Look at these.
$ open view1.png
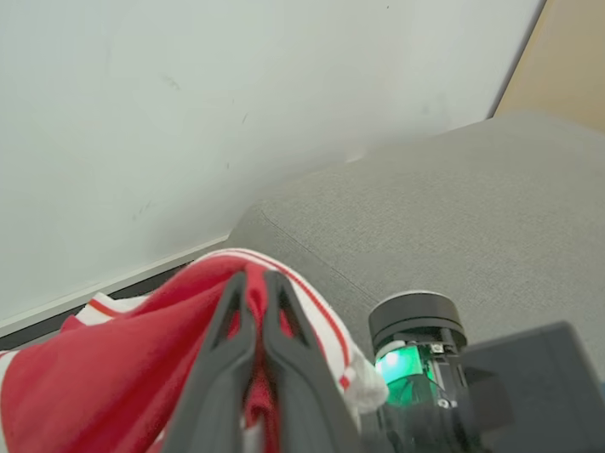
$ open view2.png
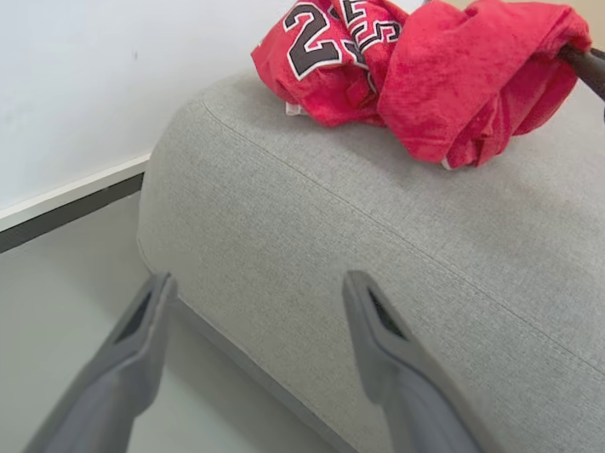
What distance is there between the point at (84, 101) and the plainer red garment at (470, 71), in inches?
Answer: About 19.0 inches
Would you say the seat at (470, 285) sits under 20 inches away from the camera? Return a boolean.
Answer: True
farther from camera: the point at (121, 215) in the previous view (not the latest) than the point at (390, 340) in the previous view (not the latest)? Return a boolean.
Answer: True
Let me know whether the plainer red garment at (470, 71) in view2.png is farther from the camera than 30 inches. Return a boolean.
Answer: False
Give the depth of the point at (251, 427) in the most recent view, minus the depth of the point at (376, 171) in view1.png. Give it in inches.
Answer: -7.8 inches
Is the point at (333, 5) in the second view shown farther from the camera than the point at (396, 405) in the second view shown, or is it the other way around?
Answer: The point at (333, 5) in the second view shown
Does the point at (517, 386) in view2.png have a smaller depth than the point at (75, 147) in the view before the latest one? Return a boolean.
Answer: True
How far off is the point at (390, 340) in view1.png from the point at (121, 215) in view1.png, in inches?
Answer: About 25.1 inches
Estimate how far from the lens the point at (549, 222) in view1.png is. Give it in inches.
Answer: About 25.2 inches
